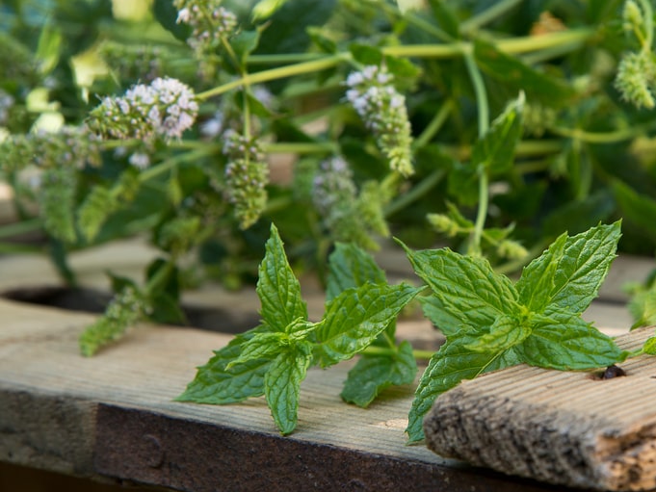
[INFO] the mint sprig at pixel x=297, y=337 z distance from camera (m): 0.55
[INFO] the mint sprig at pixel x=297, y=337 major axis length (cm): 9
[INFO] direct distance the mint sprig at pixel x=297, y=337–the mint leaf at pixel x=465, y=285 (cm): 6
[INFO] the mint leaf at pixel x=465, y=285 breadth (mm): 21
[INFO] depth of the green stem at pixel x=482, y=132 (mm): 666
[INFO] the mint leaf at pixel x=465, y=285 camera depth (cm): 55
